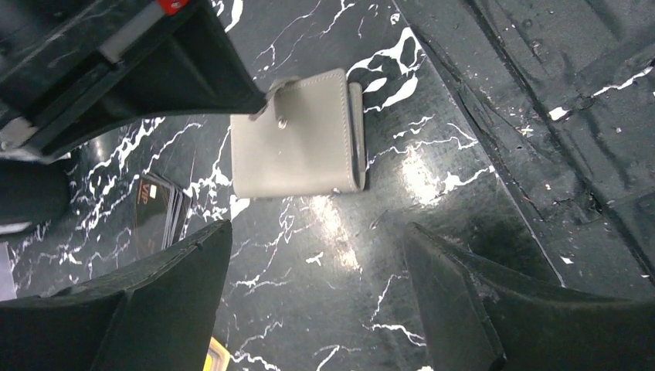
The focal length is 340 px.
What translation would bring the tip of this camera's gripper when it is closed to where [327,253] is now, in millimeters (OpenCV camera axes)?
(7, 28, 89)

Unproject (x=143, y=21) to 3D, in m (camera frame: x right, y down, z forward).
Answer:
(-0.069, -0.065, 0.128)

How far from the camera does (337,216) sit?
0.234 meters

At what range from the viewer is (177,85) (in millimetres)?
168

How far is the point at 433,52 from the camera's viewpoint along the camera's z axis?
20.1 cm

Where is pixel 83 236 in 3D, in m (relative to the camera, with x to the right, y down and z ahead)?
(-0.304, 0.061, 0.422)

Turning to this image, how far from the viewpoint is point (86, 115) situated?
145 mm

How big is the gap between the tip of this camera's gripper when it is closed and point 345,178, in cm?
7.0

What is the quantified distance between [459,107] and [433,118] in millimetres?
15

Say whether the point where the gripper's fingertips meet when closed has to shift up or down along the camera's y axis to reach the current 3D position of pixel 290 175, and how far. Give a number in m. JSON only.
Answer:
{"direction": "up", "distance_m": 0.027}

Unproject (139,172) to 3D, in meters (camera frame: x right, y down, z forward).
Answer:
(-0.195, -0.017, 0.356)

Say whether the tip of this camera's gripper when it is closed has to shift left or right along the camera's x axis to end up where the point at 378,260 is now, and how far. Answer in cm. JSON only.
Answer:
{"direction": "right", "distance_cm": 4.0}

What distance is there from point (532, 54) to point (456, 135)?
0.184 ft

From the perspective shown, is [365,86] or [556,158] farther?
[365,86]

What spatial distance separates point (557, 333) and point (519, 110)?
0.160m

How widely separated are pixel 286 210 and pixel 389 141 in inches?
3.71

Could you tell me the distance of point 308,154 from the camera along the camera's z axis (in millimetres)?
227

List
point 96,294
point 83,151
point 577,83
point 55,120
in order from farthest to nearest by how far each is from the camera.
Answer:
1. point 83,151
2. point 577,83
3. point 55,120
4. point 96,294

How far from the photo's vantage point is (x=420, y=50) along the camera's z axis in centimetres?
20.3

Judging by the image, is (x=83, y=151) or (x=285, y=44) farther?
(x=83, y=151)

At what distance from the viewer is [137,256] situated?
36.0 centimetres

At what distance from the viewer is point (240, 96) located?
0.195 metres

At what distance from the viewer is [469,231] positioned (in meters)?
0.190

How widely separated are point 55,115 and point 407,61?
0.599ft

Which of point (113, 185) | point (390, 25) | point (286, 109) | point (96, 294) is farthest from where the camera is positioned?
point (113, 185)

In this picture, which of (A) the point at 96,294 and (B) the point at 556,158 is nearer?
(A) the point at 96,294

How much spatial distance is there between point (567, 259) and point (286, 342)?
0.640 ft
